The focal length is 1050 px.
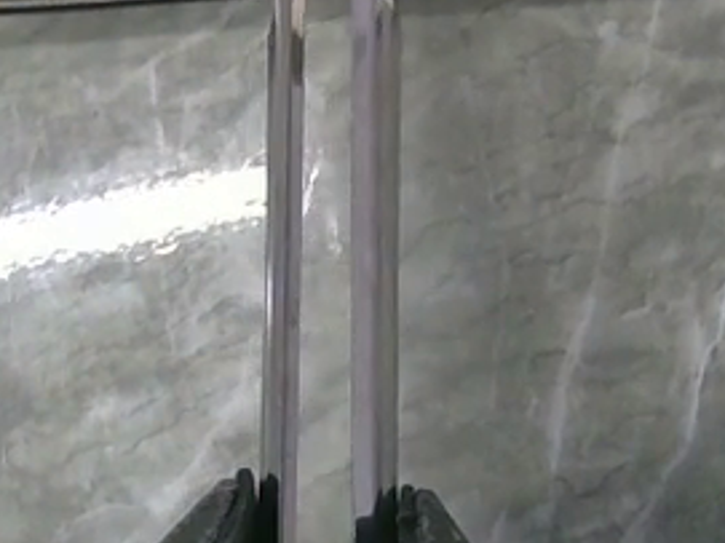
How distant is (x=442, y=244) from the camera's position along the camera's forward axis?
0.759 feet

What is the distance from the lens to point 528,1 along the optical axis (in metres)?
0.23

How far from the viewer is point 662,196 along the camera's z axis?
23.0 centimetres

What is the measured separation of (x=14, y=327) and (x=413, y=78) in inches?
4.10

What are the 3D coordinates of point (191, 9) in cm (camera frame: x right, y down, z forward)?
(-3.8, -5.7, 23.7)

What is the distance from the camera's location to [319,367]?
0.23 metres

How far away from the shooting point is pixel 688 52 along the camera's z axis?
23.2 cm

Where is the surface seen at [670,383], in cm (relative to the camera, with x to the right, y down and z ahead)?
(6.7, 2.5, 22.7)

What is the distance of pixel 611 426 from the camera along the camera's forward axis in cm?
22.7

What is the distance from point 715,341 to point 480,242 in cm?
5.6

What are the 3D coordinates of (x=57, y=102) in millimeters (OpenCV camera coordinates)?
(-67, -37, 237)

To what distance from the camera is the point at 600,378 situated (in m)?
0.23

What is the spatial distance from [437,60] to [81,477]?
4.77 inches

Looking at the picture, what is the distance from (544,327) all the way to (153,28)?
0.355 feet

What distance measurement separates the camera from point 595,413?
0.746 ft

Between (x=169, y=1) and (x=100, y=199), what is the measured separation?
45mm

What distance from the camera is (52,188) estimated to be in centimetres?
23.6

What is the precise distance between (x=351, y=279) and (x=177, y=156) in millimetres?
48
